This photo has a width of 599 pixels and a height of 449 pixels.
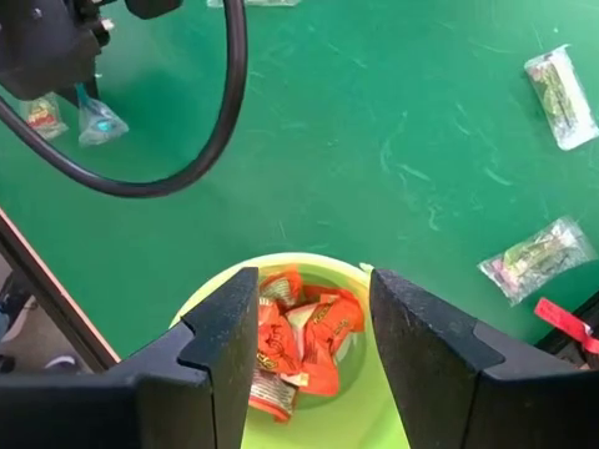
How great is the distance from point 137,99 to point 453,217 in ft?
0.902

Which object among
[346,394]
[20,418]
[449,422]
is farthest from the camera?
[346,394]

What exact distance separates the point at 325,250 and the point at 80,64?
209 mm

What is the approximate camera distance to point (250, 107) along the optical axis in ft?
1.088

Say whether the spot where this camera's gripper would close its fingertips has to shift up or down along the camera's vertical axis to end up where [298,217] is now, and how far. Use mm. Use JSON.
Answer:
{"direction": "up", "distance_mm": 24}

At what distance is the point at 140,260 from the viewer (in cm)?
33.2

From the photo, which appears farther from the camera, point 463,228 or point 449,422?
point 463,228

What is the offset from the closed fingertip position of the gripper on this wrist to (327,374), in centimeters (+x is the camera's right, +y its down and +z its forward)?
(1.2, 8.6, 17.4)

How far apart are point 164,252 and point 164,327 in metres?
0.061

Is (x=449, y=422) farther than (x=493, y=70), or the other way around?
(x=493, y=70)

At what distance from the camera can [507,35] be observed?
327 mm

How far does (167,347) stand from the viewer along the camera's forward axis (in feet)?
0.212

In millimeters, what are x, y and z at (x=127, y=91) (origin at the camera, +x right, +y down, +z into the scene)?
(-143, -111, 334)

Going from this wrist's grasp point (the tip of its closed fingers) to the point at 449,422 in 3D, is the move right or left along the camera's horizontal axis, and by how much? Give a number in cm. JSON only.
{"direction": "right", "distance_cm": 1.8}

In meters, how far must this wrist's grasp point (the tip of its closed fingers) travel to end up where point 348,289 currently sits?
0.190

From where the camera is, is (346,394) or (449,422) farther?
(346,394)

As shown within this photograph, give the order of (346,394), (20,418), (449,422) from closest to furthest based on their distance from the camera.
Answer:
(20,418) < (449,422) < (346,394)

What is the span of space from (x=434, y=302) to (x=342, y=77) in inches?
11.03

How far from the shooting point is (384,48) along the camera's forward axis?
0.329m

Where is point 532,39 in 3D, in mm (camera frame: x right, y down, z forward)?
(185, -148, 326)

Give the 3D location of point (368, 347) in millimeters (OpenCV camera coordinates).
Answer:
(54, 97, 322)

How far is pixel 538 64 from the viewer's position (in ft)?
1.058

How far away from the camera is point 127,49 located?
0.335 meters

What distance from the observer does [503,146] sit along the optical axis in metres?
0.325

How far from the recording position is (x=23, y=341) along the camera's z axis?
109.4cm

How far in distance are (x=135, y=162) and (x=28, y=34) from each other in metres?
0.143
